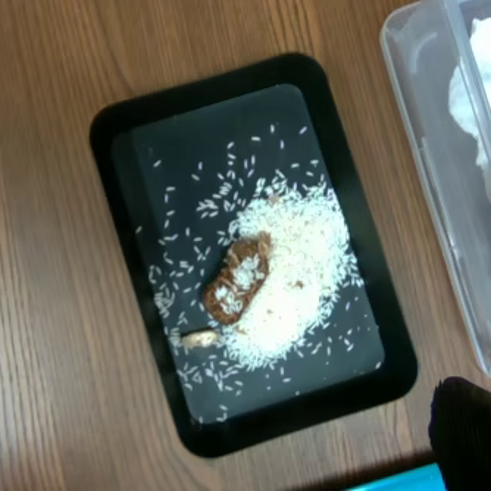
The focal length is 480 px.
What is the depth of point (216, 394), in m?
0.387
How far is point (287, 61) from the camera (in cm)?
37.6
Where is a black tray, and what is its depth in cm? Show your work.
Pixel: (163, 131)
Endpoints: (200, 81), (306, 427)
Size in the image = √((306 - 200)² + (427 - 81)²) = 362 px
Real size ≈ 28.8 cm
Depth = focal length · real size / size in the image = 480 · 28.8 / 362 = 38.2 cm
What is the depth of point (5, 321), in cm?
38.7
